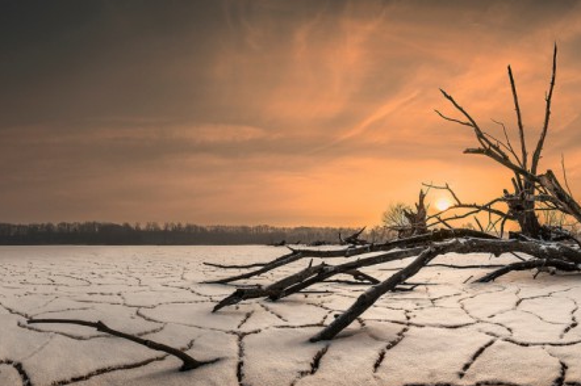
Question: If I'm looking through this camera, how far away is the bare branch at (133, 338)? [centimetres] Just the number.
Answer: 306.0

